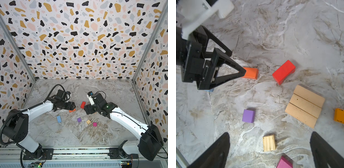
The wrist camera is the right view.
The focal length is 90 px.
the ribbed tan cube near (x=269, y=142) depth value: 23.0 cm
forward reach from the gripper tips to the purple cube near (x=248, y=117): 12.7 cm
the wood block tower near (x=305, y=106) camera depth: 23.6 cm
Vertical end effector aim correction toward the ribbed tan cube near (x=269, y=142) (wrist cam): down
sideways offset of the purple cube near (x=248, y=117) from fingertips: left by 5.6 cm
the wood block tower near (x=305, y=106) lateral side vs the fingertips: right
